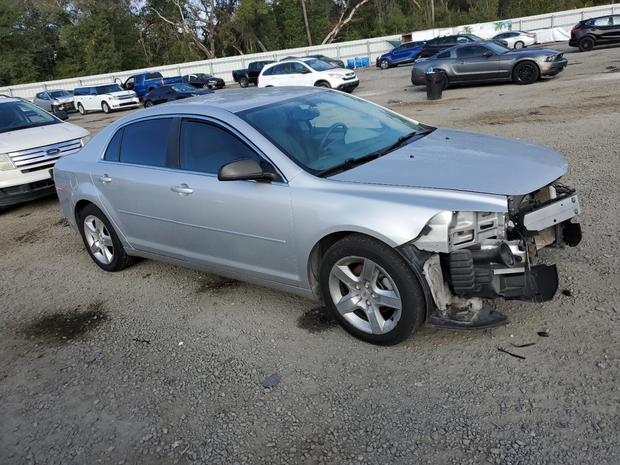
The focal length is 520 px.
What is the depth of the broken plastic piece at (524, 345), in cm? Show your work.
Edge pixels: (511, 345), (535, 344)
Physical size ≈ 15.1 cm
Apparent size = √((535 - 511)² + (345 - 344)²) = 24 px
Distance = focal length × physical size / apparent size = 520 × 15.1 / 24 = 327.2 cm
